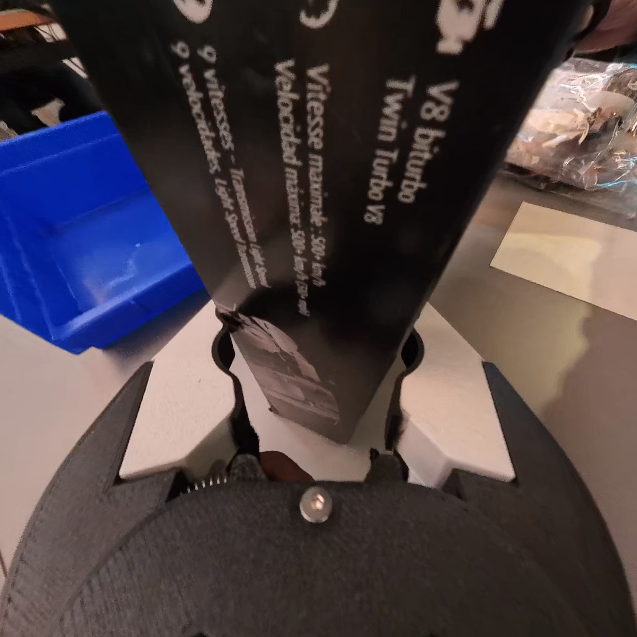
- The blue bin at 86,241 further away than the tall black lego box at 310,172? Yes or no?
- yes
- Estimate the distance from the camera to the grey table at 517,344.
- Close to 25.0 centimeters.
- Find the depth of the point at 224,383.
- It's 7.9 centimeters away.
- How far from the camera would you say the point at 132,364 is?
- I'd estimate 25.9 centimeters.
- From the viewpoint of this shot, is the point at 298,45 under 1.7 centimeters away? Yes or no?
- no
